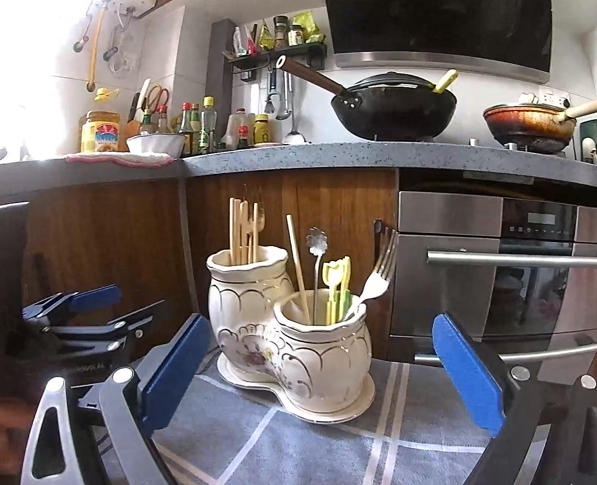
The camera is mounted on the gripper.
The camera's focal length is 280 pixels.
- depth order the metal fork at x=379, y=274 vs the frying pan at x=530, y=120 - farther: The frying pan.
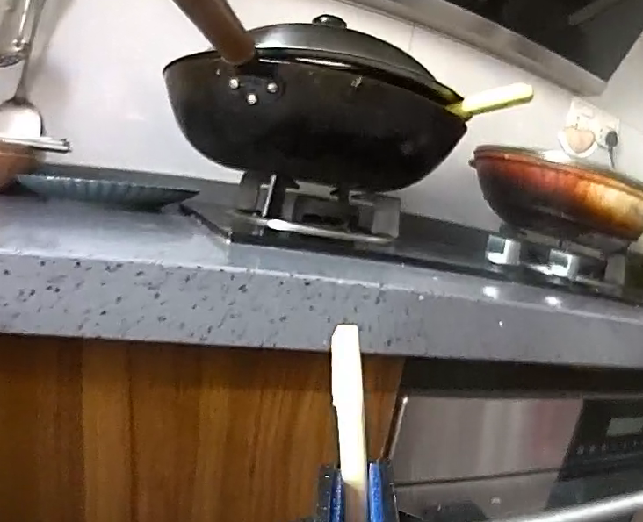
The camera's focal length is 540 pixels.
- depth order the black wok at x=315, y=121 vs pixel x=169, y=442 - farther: The black wok at x=315, y=121.
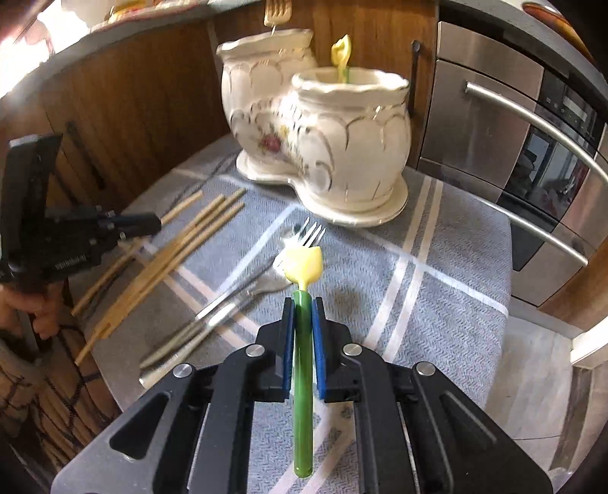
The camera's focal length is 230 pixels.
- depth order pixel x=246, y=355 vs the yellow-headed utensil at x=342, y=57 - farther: The yellow-headed utensil at x=342, y=57.
